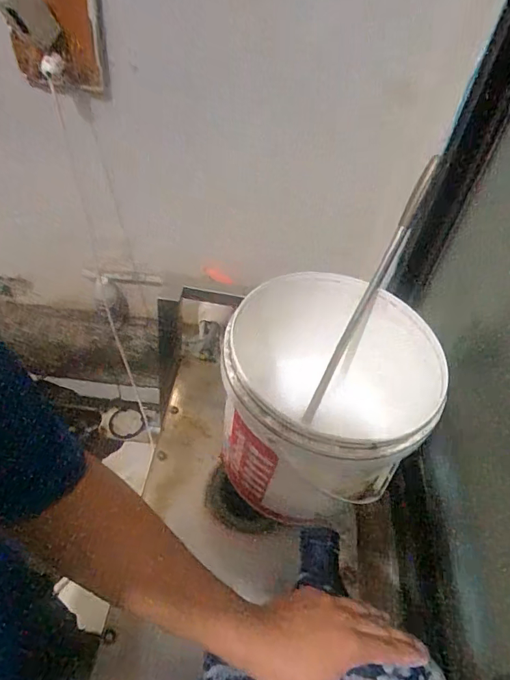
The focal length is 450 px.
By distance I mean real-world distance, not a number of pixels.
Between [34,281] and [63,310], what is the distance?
107 mm

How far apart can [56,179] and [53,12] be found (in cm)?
35.1

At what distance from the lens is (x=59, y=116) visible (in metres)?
0.91

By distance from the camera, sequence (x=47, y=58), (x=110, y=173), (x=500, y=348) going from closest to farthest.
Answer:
(x=500, y=348), (x=47, y=58), (x=110, y=173)

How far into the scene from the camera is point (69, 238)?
1.16 meters

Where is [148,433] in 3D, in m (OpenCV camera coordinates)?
(-0.346, 0.306, 1.479)

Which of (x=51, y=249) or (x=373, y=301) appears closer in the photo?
(x=373, y=301)

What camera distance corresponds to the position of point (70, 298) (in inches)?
49.96

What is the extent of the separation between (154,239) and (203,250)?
0.14 meters

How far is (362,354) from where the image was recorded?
2.527 feet

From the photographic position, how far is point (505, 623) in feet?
2.03

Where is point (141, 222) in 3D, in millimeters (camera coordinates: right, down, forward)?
(-286, -296, 1146)

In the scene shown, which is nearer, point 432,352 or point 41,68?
point 432,352

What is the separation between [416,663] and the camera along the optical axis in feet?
1.41

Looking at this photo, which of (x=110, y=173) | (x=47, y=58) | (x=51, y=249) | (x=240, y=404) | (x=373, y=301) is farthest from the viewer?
(x=51, y=249)

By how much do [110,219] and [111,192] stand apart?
67mm

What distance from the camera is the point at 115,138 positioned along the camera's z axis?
0.97 metres

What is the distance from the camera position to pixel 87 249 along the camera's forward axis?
117.9cm

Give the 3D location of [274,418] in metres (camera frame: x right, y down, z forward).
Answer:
(0.024, 0.094, 0.540)

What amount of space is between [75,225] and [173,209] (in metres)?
0.25

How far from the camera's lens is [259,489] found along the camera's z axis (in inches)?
27.43

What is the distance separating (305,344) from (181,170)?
51.4 centimetres

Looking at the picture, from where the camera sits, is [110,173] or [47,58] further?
[110,173]
